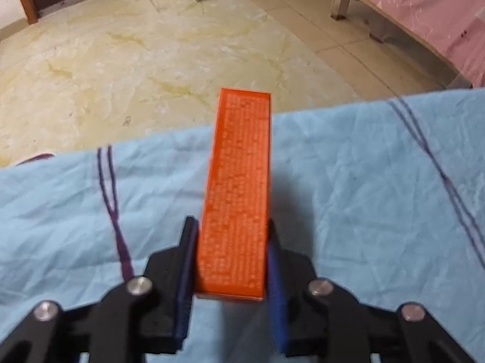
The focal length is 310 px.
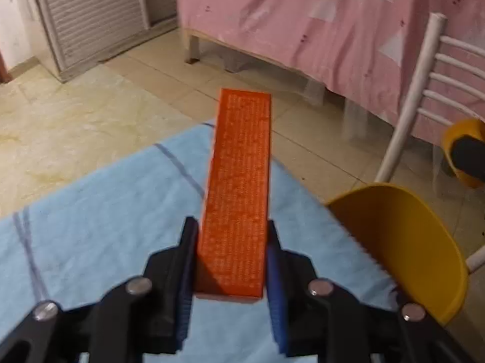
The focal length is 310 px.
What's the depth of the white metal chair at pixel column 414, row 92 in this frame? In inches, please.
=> Roughly 19 in.
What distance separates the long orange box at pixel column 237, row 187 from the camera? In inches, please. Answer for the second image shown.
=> I'd say 4 in.
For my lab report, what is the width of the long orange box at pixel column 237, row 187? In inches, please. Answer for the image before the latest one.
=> It measures about 1 in.
